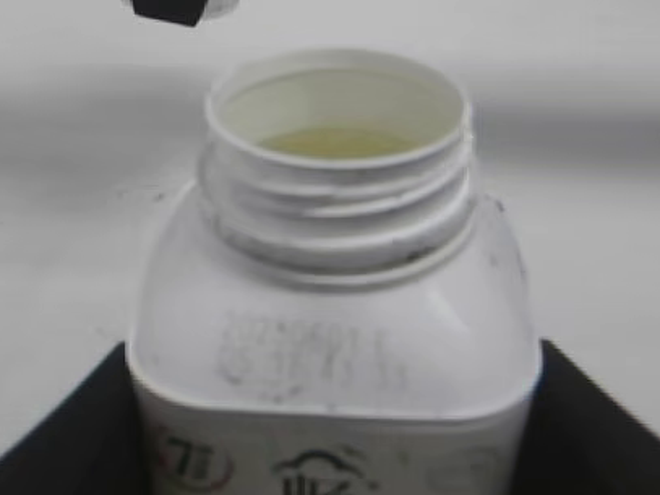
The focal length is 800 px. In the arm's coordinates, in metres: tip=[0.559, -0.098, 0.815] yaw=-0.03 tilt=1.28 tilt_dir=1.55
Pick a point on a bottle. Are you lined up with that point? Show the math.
Bottle: at (334, 354)
Where the gripper would land, going straight down: (332, 402)
Gap right in the image ~ 0.001 m
Gap up in the image ~ -0.010 m (measured parallel to the ground, though from here the point appears above the landing spot)
Image right, in the arm's axes = (cos(yaw), sin(yaw)) = (cos(-0.03), sin(-0.03)) = (1.000, -0.030)
Image up, in the arm's axes = (-sin(yaw), cos(yaw)) = (0.030, 1.000)
Move = gap right * image right + gap up * image up = 0.001 * (1.000, -0.030) + (-0.010) * (0.030, 1.000) = (0.001, -0.010) m
New position = tip + move = (0.559, -0.098) + (0.001, -0.010) = (0.560, -0.108) m
Distance to move = sqrt(0.001**2 + (-0.010)**2) = 0.010 m
Lined up (within 0.02 m)? 0.010 < 0.02, so yes
